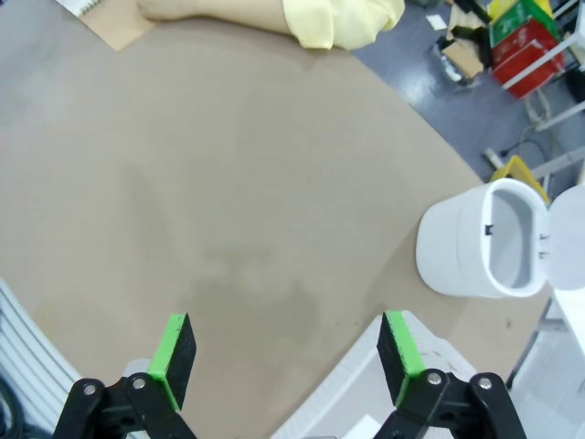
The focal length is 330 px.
In camera coordinates, point (150, 232) has a depth of 14.8 inches.
Measured from the camera, point (43, 221) is 13.7 inches away.
Seen from the camera, of point (455, 164) and point (538, 63) the further one is point (538, 63).
From where the picture was taken, point (196, 194) is about 15.4 inches away.
Point (44, 293) appears at a camera distance of 13.2 inches.
The actual distance between point (437, 100) and point (538, 63) is close to 29.5 inches.
